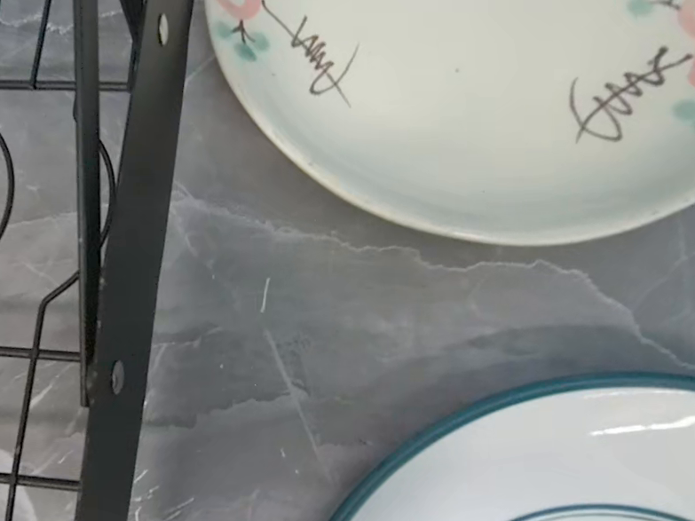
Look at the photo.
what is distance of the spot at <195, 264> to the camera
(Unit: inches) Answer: 8.1 in
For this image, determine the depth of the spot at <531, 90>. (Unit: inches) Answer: 9.1 in
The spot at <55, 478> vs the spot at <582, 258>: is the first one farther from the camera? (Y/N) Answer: N
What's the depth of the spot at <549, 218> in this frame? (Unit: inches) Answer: 8.1 in
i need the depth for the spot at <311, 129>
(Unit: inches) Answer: 8.3 in
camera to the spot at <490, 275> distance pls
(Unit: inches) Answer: 8.5 in
